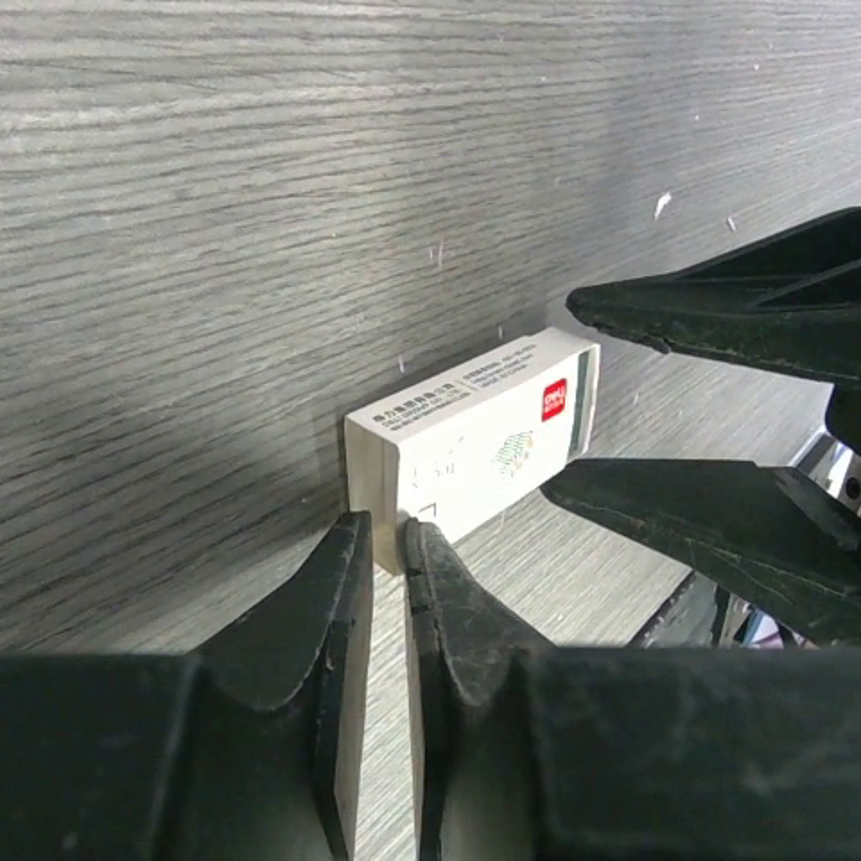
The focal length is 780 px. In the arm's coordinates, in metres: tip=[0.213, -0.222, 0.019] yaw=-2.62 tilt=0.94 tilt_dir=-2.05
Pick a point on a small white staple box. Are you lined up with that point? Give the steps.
Small white staple box: pixel (472, 434)
Going straight down, the gripper lands at: (345, 512)
Gap right in the picture ≈ 0.018 m
Gap up in the picture ≈ 0.016 m
Picture right, in the arm's axes = (cos(yaw), sin(yaw)) = (cos(-2.62), sin(-2.62)) = (-0.867, -0.498)
Picture up, in the arm's axes = (-sin(yaw), cos(yaw)) = (0.498, -0.867)
Move = gap right × picture right + gap up × picture up = 0.018 × (-0.867, -0.498) + 0.016 × (0.498, -0.867) = (-0.008, -0.023) m
Goal = tip + move = (0.213, -0.222) + (-0.008, -0.023) = (0.205, -0.245) m
Length of the move = √((-0.008)² + (-0.023)²) = 0.024 m
Lined up (within 0.02 m)? 0.024 ≥ 0.02, so no
